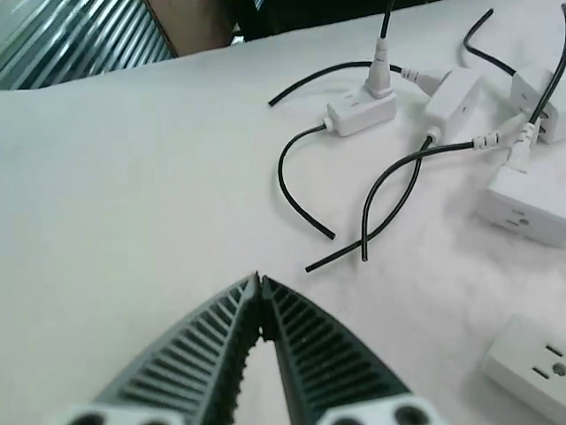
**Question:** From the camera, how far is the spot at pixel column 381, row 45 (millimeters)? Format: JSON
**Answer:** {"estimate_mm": 279}

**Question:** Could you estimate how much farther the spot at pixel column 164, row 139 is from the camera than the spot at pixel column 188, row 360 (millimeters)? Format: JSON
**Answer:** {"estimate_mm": 283}

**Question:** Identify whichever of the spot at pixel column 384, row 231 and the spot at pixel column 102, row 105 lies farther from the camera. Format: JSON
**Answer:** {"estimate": "spot at pixel column 102, row 105"}

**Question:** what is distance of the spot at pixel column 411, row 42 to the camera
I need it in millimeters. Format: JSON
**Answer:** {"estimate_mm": 368}

